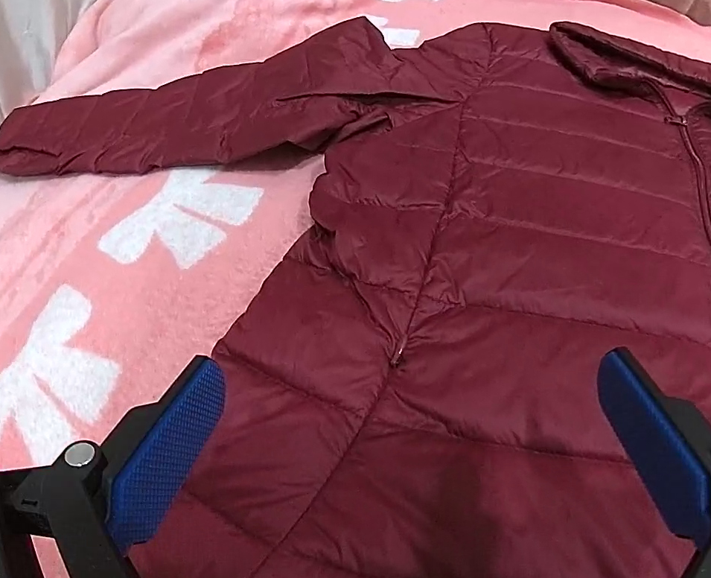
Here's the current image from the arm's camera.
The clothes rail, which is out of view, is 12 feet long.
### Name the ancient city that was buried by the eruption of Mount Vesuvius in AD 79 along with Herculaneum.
Pompeii was buried along with Herculaneum by that eruption.

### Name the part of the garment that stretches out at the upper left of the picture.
A sleeve

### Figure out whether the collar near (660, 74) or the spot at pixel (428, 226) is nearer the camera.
spot at pixel (428, 226)

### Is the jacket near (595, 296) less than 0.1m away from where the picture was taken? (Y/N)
N

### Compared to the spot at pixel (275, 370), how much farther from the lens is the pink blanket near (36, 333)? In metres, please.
0.040

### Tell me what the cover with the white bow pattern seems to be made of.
Soft, plush fabric

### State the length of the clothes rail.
The clothes rail is 12 feet long.

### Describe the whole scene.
A dark red quilted jacket is spread out on a pink blanket with white bow shapes. One sleeve stretches out to the left, and the collar is at the upper right. Two blue-padded gripper fingers reach in from the lower left and lower right.

